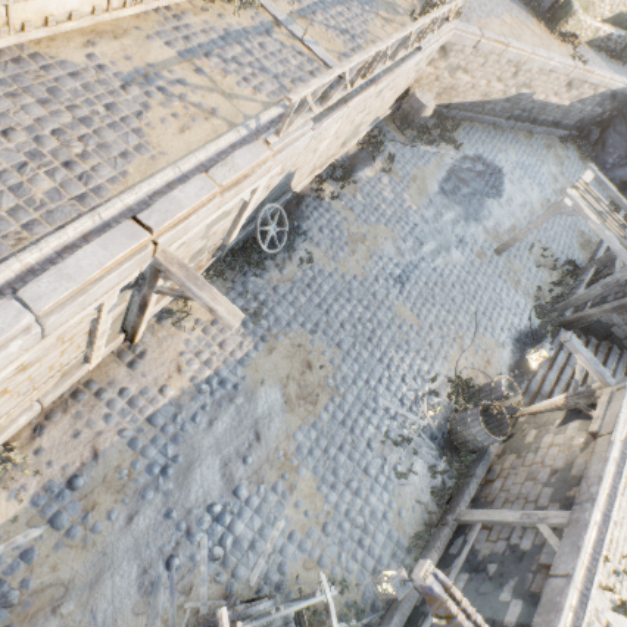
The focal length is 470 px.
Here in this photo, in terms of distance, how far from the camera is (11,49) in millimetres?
6774

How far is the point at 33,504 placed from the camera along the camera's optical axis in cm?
737

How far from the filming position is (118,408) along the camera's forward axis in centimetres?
845

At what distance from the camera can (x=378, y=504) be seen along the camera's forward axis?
386 inches

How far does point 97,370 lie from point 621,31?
88.1ft

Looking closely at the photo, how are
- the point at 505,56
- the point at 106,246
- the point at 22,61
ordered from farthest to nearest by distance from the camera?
the point at 505,56 → the point at 22,61 → the point at 106,246

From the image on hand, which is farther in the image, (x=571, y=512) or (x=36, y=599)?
(x=571, y=512)

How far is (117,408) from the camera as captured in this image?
333 inches

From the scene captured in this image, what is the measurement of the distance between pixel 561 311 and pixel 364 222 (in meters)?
7.42

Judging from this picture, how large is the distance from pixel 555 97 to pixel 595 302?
1054 centimetres

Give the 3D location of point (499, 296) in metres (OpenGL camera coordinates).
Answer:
(5.95, 0.56, -14.77)

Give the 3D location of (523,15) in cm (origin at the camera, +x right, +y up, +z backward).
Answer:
(874, 1240, -1863)

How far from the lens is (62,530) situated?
24.2ft

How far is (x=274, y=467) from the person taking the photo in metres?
9.20

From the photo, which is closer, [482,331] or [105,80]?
[105,80]

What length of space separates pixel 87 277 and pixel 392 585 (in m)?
5.68

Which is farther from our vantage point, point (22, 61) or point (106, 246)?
point (22, 61)

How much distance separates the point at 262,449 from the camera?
364 inches

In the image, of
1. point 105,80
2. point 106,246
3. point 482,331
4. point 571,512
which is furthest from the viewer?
point 482,331

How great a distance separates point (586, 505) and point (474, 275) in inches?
319

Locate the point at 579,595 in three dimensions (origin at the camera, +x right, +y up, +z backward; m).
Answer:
(3.86, -4.07, -6.89)

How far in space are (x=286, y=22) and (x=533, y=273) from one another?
11485 millimetres

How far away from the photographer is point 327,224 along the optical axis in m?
12.8
